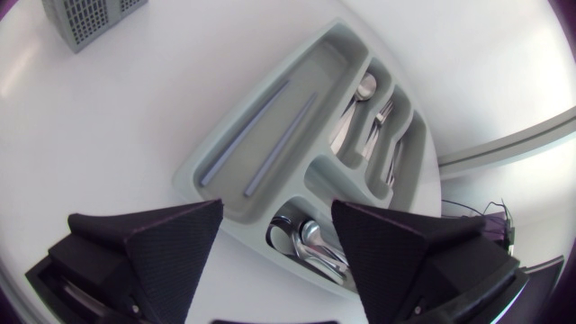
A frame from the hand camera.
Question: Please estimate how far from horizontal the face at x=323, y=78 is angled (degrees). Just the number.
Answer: 2

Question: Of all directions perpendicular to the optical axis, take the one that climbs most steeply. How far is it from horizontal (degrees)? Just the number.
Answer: 31

